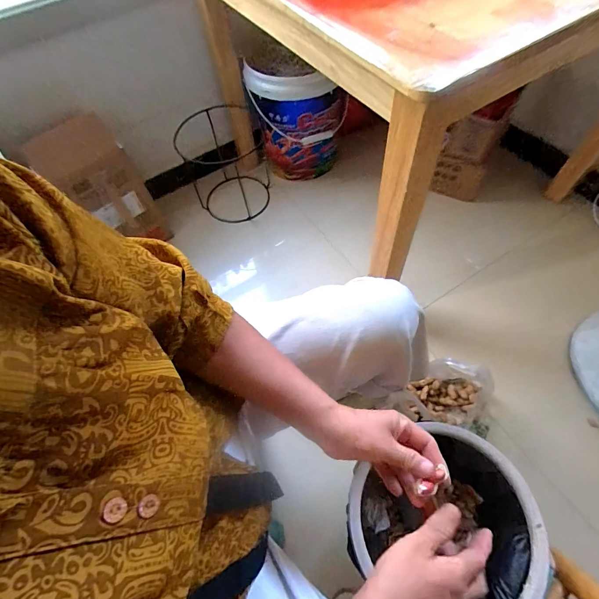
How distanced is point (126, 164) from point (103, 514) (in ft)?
3.125

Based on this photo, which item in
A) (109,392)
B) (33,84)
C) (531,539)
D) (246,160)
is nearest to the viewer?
(109,392)

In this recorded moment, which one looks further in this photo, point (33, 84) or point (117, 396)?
point (33, 84)

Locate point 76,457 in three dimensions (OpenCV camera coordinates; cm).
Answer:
(-12.4, 8.8, 19.0)

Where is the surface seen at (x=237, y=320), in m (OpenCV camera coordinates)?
(-0.069, 0.023, 0.380)

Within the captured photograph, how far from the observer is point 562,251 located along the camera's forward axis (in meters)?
1.041

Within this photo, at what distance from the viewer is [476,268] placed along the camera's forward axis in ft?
3.356

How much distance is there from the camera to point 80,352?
0.646ft

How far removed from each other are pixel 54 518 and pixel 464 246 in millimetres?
1106

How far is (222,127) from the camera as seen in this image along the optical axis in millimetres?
1164

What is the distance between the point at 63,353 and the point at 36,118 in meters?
0.905

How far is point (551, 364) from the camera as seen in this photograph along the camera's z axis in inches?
33.40

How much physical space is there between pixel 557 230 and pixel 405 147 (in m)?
0.885

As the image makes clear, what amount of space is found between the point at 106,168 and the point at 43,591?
0.923 m

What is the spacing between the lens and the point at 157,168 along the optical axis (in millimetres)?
1218

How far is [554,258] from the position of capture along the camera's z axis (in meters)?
1.025

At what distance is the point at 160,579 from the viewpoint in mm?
200

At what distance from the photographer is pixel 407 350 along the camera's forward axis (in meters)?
0.450

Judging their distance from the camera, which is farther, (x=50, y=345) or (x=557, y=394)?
(x=557, y=394)

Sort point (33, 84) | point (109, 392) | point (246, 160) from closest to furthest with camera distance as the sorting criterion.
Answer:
point (109, 392)
point (33, 84)
point (246, 160)

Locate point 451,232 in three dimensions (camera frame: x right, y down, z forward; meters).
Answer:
(0.470, -0.207, 1.051)

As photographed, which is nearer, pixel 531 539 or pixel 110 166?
pixel 531 539

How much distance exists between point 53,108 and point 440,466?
1.062 metres
